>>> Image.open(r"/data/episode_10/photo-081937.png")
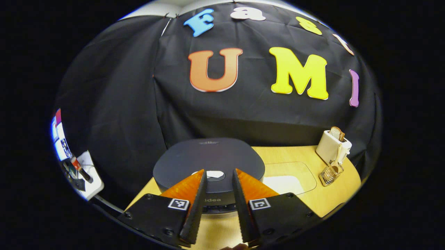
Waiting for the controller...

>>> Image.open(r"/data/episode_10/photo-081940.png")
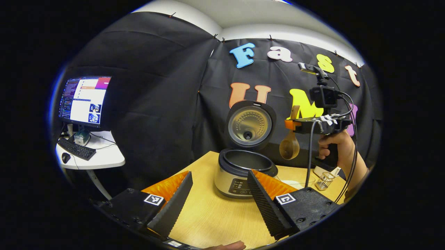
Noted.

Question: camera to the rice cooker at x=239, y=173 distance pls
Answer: 27.8 cm

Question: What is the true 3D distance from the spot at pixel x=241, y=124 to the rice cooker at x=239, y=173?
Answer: 25.0 cm

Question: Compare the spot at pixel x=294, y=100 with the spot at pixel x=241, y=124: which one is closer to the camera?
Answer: the spot at pixel x=241, y=124

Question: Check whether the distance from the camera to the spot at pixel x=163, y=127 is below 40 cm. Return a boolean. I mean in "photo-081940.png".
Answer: false

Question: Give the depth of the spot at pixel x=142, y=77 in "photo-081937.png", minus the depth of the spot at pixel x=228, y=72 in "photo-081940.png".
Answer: -34.9 cm

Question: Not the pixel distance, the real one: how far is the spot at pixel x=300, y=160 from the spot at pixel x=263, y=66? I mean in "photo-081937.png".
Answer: 56.9 cm

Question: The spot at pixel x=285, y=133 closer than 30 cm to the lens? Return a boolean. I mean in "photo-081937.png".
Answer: false

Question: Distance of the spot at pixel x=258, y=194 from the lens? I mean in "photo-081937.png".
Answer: 7.8 cm

